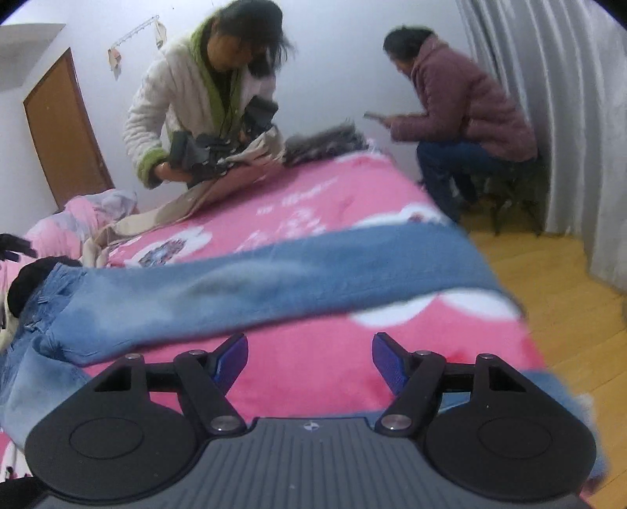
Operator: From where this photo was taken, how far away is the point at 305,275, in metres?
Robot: 0.309 metres
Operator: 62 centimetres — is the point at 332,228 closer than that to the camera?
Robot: Yes
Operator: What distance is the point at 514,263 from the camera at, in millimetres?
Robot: 951 millimetres
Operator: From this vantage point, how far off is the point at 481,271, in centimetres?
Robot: 25.0 centimetres
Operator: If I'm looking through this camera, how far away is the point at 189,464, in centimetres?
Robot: 4.4 centimetres
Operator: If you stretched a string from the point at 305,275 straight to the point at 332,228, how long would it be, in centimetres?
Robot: 11.2 centimetres
